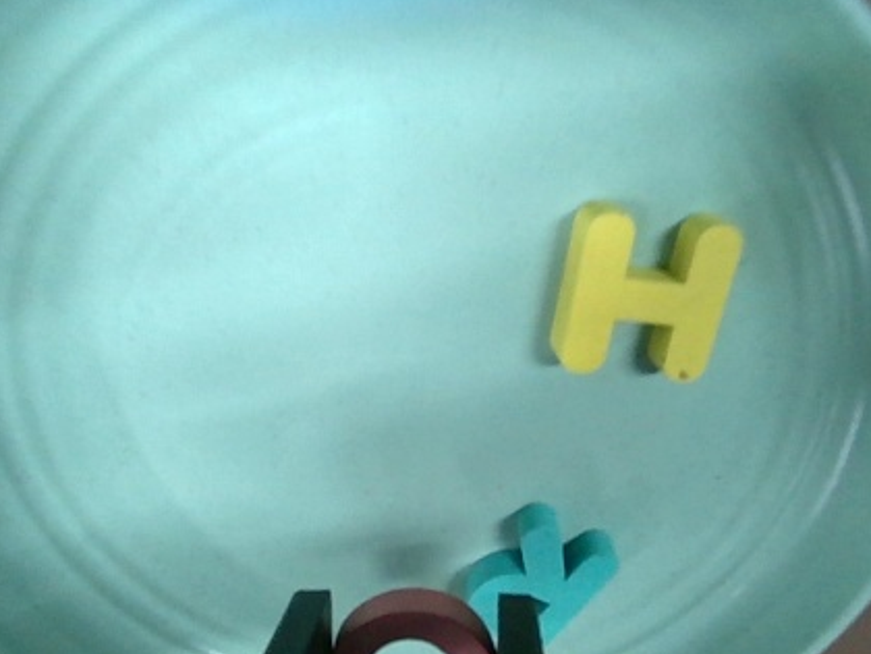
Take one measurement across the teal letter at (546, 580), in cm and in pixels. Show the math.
Physical size ≈ 2.3 cm
Edges: (505, 548), (583, 610)
Size in the image = √((583 - 505)² + (610 - 548)²) = 100 px
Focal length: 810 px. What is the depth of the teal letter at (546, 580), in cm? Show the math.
Distance from the camera = focal length · physical size / size in the image = 810 · 2.3 / 100 = 18.6 cm
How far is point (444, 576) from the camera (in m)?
0.19
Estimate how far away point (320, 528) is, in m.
0.18
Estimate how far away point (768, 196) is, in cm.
14.7
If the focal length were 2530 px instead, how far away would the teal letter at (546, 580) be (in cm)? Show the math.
Distance from the camera = focal length · physical size / size in the image = 2530 · 2.3 / 100 = 58.2 cm
